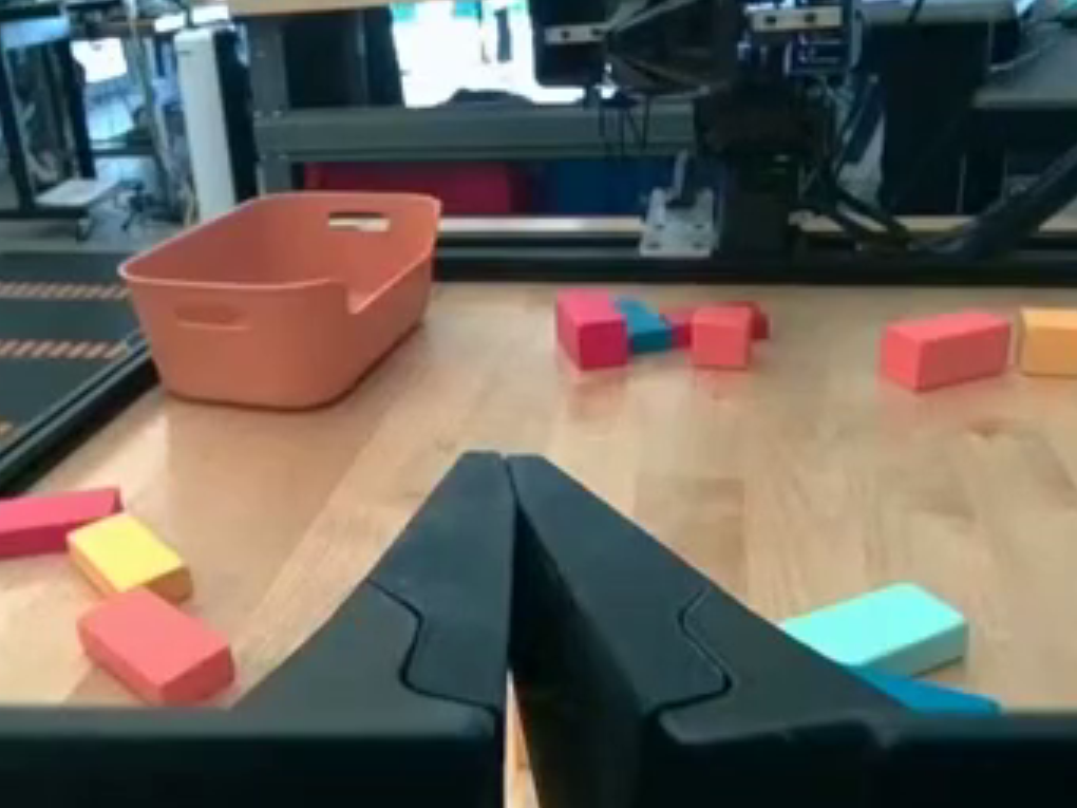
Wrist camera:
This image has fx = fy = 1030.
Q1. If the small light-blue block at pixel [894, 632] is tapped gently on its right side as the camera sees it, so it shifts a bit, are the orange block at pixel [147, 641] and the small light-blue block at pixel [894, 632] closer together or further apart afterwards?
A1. closer together

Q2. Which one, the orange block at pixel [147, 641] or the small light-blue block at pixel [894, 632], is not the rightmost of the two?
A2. the orange block

